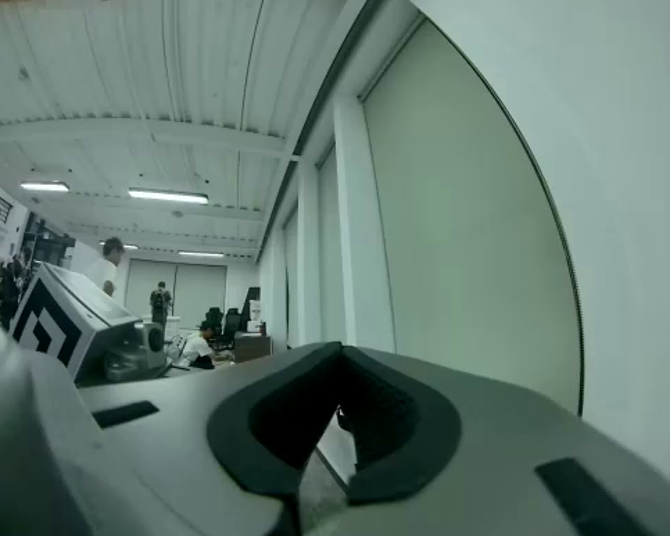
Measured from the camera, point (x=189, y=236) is 2658 millimeters away.
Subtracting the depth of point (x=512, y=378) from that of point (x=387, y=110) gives 462 millimeters.
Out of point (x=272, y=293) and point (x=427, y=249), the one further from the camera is point (x=272, y=293).
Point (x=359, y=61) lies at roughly 857 millimeters from the camera.
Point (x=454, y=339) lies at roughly 597 millimeters from the camera.
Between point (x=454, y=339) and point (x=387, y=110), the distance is 1094 millimeters.
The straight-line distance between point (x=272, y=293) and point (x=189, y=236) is 1625 millimeters.
